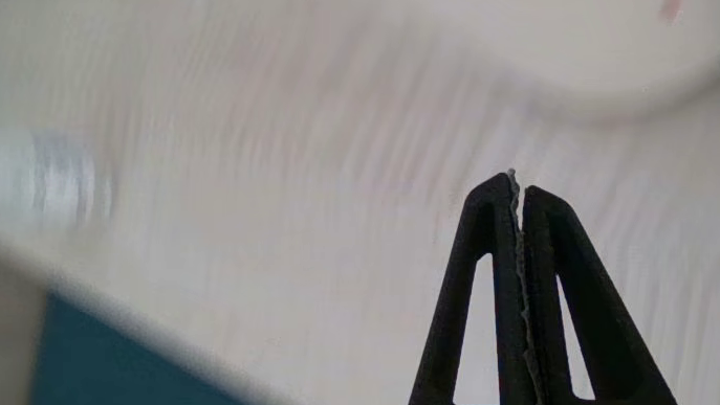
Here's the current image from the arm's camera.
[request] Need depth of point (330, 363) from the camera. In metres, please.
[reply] 0.496 m
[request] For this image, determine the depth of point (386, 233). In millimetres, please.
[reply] 482 mm
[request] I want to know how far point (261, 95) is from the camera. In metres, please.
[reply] 0.567 m
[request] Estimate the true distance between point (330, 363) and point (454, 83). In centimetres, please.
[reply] 21.8 cm
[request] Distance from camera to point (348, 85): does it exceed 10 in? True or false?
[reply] True
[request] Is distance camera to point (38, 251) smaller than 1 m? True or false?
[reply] True
